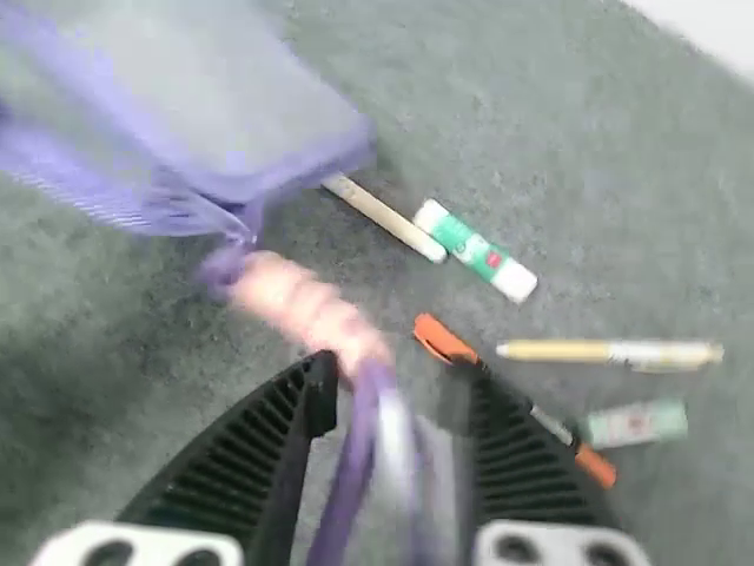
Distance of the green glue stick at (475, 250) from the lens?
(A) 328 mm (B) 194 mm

(A)

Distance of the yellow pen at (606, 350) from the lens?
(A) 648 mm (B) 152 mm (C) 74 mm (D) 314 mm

(D)

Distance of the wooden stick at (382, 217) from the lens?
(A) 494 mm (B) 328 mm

(B)

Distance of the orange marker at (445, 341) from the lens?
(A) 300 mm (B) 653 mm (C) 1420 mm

(A)

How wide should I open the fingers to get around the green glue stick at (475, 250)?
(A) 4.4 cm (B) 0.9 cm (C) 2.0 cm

(C)

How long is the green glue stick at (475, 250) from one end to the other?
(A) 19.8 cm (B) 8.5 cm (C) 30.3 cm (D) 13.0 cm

(B)

